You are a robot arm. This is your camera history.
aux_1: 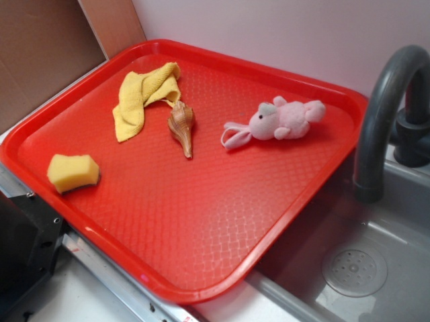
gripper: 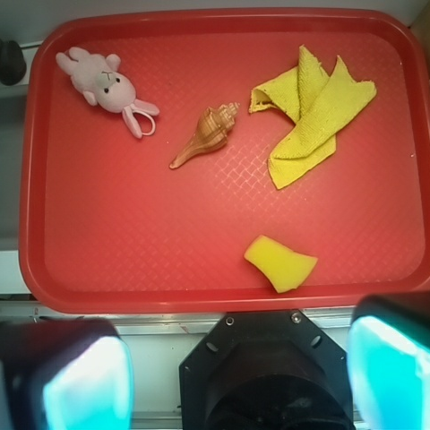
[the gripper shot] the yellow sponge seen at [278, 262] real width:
33 mm
